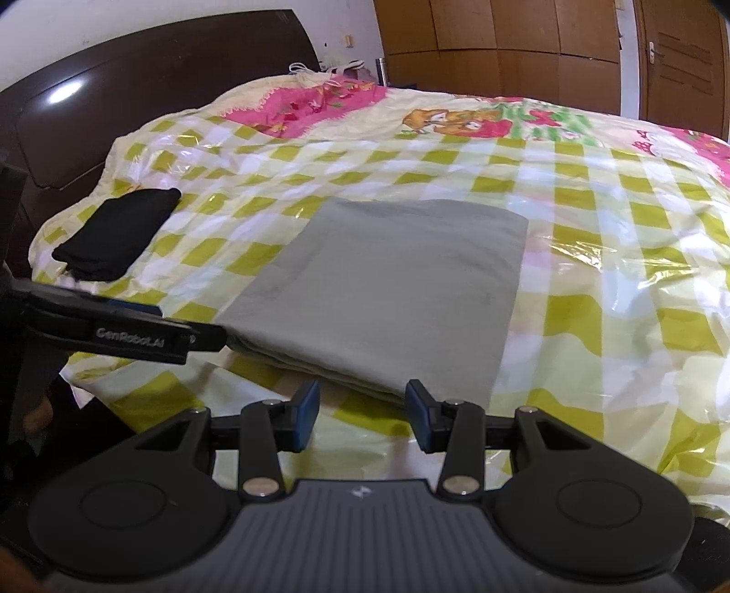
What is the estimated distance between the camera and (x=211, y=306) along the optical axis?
31.7 centimetres

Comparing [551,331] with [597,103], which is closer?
[551,331]

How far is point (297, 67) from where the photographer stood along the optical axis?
48.43 inches

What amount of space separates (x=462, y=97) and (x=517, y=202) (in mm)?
1020

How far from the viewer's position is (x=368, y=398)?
0.631ft

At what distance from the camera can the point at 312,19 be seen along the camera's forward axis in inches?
53.85

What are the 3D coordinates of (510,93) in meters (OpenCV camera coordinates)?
(0.985, -1.421, 1.757)

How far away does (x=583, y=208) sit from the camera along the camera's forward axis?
0.332 meters

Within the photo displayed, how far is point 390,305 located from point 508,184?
0.955 ft

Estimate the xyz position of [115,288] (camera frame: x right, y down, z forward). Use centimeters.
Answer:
(-36.5, -2.8, 40.5)

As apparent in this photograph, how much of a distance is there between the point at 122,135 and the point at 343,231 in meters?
0.943

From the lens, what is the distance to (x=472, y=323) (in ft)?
0.722

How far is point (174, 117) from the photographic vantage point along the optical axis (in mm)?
748

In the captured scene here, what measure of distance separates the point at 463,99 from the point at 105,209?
1.148 m

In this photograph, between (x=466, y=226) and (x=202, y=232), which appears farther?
(x=202, y=232)

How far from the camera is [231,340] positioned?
0.216m

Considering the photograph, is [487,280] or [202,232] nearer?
[487,280]

